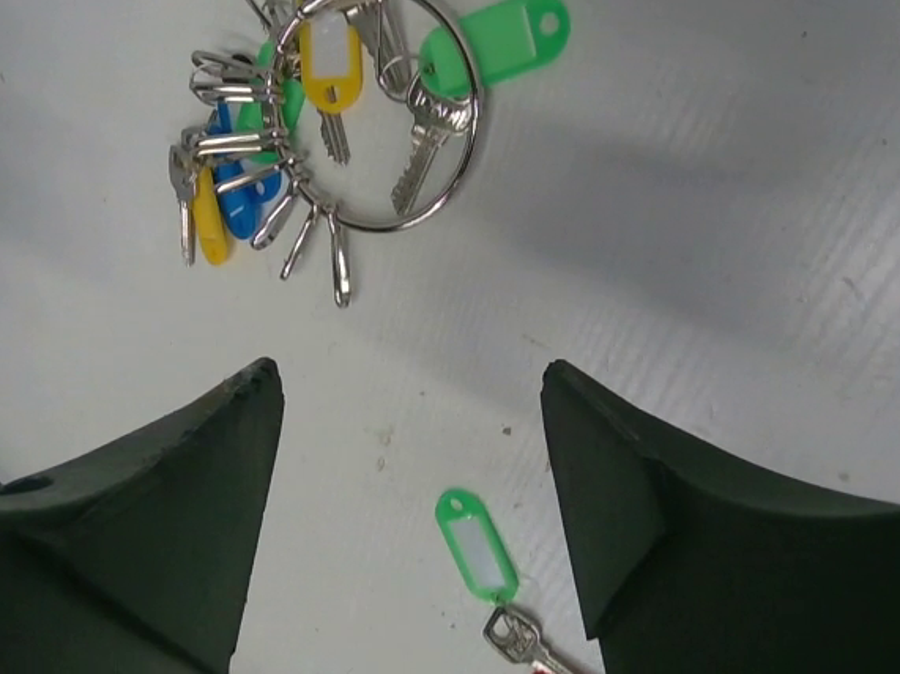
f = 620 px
Determine whether the yellow tag seen at 330,43 is down or up from the green tag seen at 464,520 in the image. Up.
To reach the green tag seen at 464,520, does the green key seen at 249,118 need to go left or right, judging by the image? Right.
To move the green key seen at 249,118 onto the spot where the yellow tag seen at 330,43 is, which way and how far in camera left/right, up/down and forward/back? Use inches. 1.3 inches to the right, 0.8 inches up and 0.8 inches back.
